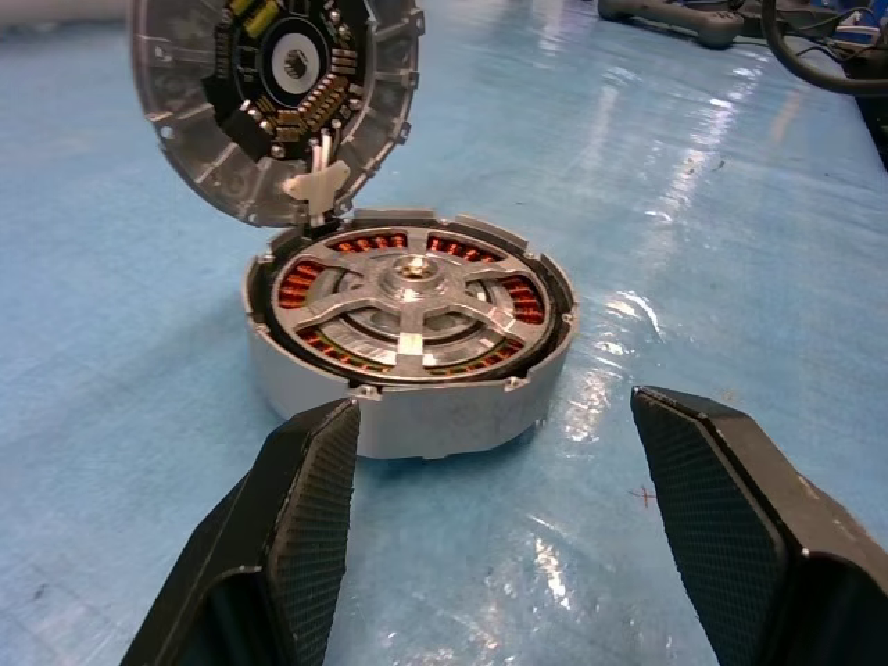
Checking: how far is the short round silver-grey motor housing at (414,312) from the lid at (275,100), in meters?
My estimate is 0.073 m.
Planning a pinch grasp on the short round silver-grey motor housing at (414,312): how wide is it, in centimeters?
I'd estimate 8.4 cm.
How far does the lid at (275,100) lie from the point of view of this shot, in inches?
About 6.1 in.
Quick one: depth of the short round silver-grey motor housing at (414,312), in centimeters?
Its depth is about 14.9 cm.
